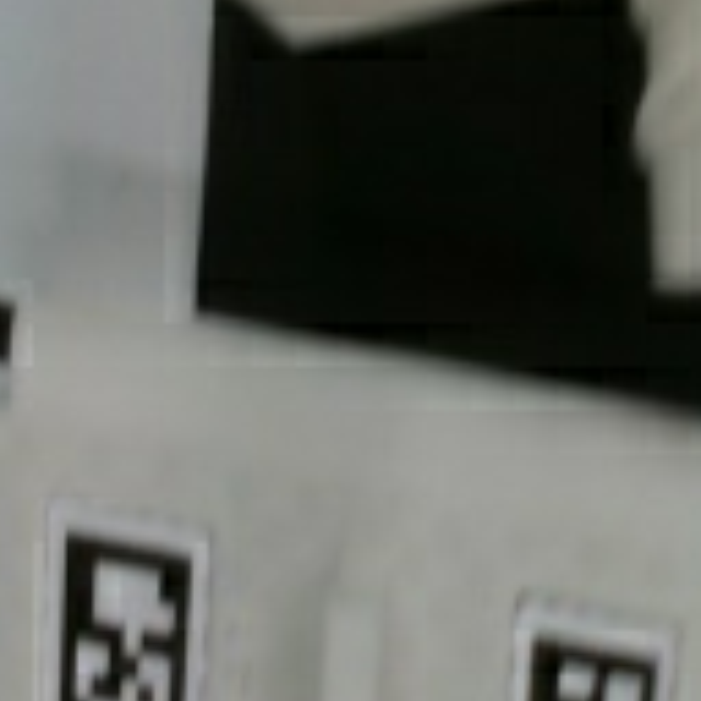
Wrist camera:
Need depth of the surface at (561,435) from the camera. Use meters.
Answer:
About 0.131 m.
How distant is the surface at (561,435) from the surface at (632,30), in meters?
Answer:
Close to 0.039 m.
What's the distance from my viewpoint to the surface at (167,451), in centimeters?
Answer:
About 13.8 cm.
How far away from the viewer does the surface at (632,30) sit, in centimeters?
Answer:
Close to 13.6 cm.
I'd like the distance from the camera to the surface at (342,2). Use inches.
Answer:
Estimated at 4.6 in.
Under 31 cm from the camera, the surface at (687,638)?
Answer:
Yes.
